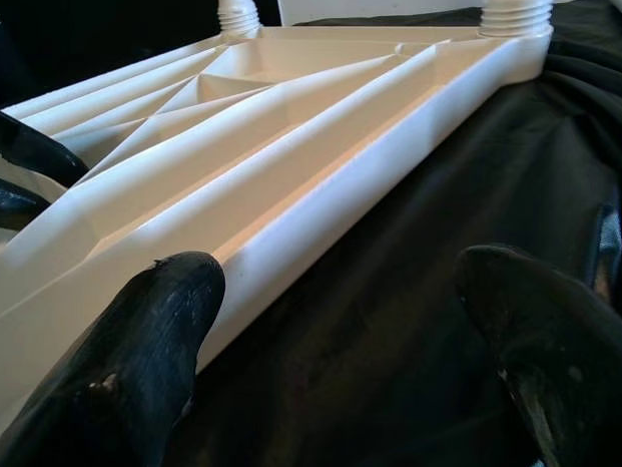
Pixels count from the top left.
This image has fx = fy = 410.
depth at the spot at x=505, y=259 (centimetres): 8.4
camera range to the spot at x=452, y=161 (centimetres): 22.3
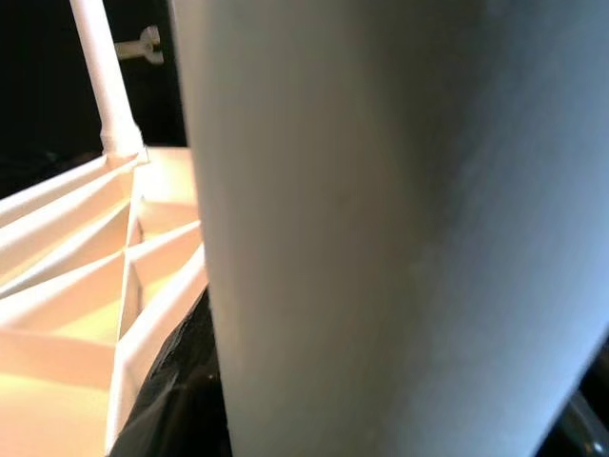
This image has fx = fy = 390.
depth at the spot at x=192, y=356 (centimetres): 6.8
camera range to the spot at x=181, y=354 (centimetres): 6.9
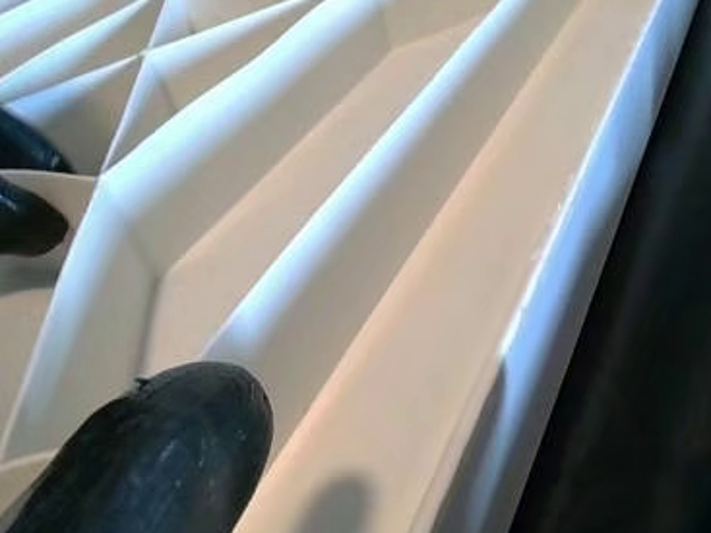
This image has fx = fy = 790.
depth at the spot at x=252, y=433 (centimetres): 9.3
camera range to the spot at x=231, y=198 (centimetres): 23.9
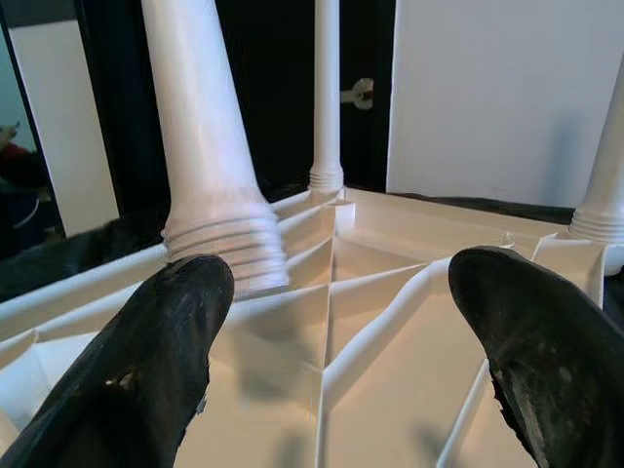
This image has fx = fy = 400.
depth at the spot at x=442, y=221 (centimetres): 46.6
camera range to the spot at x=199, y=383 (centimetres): 7.9
